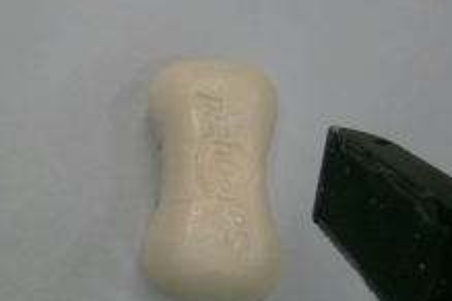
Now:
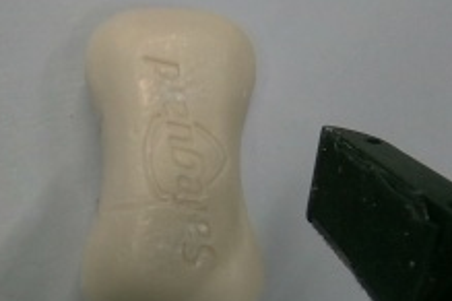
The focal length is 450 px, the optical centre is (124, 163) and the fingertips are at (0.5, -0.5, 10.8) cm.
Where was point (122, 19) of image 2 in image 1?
[178, 66]
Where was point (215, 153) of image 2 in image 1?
[248, 165]
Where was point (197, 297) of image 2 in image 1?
[235, 271]
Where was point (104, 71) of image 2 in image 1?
[166, 102]
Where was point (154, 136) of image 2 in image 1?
[203, 151]
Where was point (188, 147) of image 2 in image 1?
[229, 160]
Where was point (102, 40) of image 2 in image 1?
[164, 80]
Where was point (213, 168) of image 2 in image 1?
[247, 175]
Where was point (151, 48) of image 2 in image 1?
[202, 87]
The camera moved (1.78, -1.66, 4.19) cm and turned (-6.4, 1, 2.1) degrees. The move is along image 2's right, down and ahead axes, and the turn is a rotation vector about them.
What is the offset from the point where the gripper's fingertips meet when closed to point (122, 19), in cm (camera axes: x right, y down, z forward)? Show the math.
In image 1: (178, 66)
Lens distortion: small
Without the rotation = (178, 66) rotated by (6.4, -1, -2.1) degrees = (167, 10)
Shift in x = 167 - 122 = 45 px
Pixels from centre = 167 - 124 = 43 px
Depth = (focal length × move right - pixels from centre × move ahead) / shift = (450 × 1.78 - 43 × 4.19) / 45 = (801 - 180.17) / 45 = 620.83 / 45 = 13.8 cm
Right of the camera = (x - centre x) × depth / focal length = (122 - 124) × 13.8 / 450 = -0.1 cm
Down from the camera = (y - centre y) × depth / focal length = (19 - 163) × 13.8 / 450 = -4.4 cm
Offset = (right, down, depth) - fingertips = (-0.1, -4.4, 13.8) - (0.5, -0.5, 10.8) = (-0.6, -3.9, 3.0) cm
Between the fingers? no
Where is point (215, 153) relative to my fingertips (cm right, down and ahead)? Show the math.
In image 1: (248, 165)
Lens distortion: small
Without the rotation = (248, 165) rotated by (6.4, -1, -2.1) degrees = (239, 110)
Shift in y = 110 - 153 = -43 px
Pixels from centre = 110 - 163 = -53 px
Depth = (focal length × move down - pixels from centre × move ahead) / shift = (450 × (-1.66) - (-53) × 4.19) / (-43) = (-747 - (-222.07)) / (-43) = -524.93 / (-43) = 12.2 cm
Right of the camera = (x - centre x) × depth / focal length = (215 - 124) × 12.2 / 450 = 2.5 cm
Down from the camera = (y - centre y) × depth / focal length = (153 - 163) × 12.2 / 450 = -0.3 cm
Offset = (right, down, depth) - fingertips = (2.5, -0.3, 12.2) - (0.5, -0.5, 10.8) = (2.0, 0.2, 1.4) cm
Between the fingers? maybe
